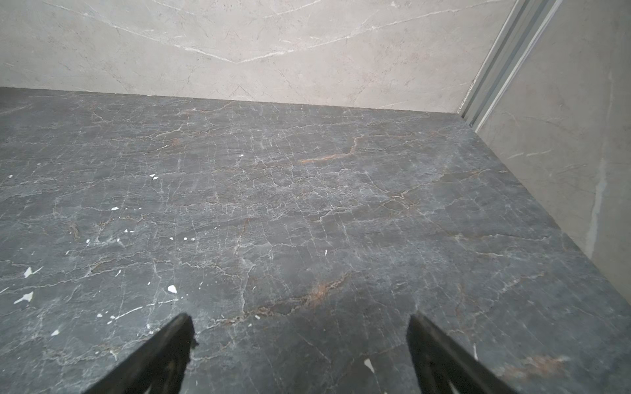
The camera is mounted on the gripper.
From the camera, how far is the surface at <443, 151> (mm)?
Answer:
Estimated at 326 mm.
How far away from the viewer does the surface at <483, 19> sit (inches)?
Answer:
Around 13.1 in.
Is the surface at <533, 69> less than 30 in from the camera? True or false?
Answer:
true
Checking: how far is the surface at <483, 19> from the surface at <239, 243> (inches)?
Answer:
18.1 in or so.
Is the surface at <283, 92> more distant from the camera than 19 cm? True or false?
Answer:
true
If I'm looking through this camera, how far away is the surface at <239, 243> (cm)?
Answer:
The surface at <239, 243> sits about 21.2 cm away.
